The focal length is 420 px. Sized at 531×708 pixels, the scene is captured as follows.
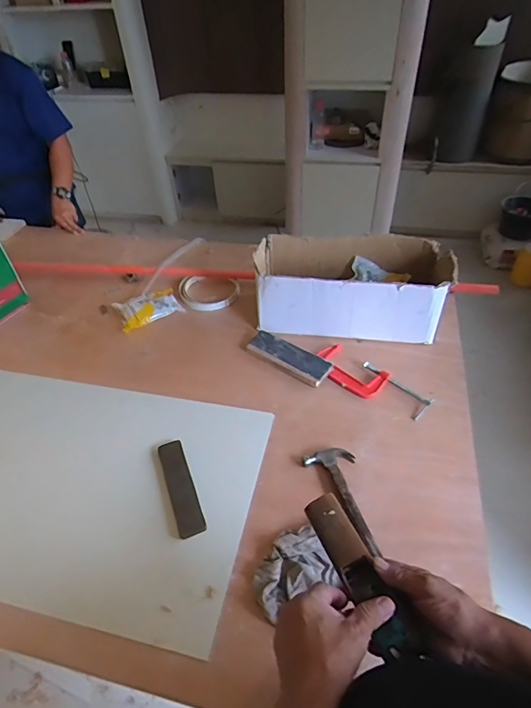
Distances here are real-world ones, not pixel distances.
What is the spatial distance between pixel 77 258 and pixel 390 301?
3.538 ft

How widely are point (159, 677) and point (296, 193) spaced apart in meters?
2.256

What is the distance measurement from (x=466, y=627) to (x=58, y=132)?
6.125 ft

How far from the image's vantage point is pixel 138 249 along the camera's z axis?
1.454 metres

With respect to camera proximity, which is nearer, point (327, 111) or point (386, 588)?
point (386, 588)

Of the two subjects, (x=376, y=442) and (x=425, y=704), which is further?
(x=376, y=442)

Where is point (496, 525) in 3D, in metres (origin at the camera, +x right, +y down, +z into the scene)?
(0.850, 0.632, 1.567)

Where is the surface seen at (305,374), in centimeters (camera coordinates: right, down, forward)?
(9.3, 4.8, 98.1)

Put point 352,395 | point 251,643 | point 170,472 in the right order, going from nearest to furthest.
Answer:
point 251,643, point 170,472, point 352,395

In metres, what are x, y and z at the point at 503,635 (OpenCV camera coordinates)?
(0.237, 0.280, 0.423)

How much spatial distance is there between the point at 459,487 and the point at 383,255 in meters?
0.616

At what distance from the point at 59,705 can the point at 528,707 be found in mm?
1315

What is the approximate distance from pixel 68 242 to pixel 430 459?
1390 mm

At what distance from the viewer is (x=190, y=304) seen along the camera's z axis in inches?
47.86

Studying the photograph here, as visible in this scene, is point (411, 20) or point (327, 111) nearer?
point (411, 20)

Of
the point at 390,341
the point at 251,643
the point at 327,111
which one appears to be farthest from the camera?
the point at 327,111

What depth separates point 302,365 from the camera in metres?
1.002

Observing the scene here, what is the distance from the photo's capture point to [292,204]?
2.462 m

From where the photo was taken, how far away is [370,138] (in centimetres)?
216.7

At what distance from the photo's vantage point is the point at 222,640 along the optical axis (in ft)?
2.082

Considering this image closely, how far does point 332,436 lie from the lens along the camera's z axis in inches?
35.14

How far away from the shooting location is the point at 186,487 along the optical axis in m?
0.808

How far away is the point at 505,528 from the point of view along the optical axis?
61.55 inches
